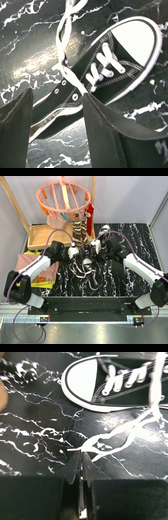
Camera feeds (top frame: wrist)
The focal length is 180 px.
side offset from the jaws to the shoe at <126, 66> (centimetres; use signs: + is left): -10
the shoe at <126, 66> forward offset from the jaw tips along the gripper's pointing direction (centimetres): 9
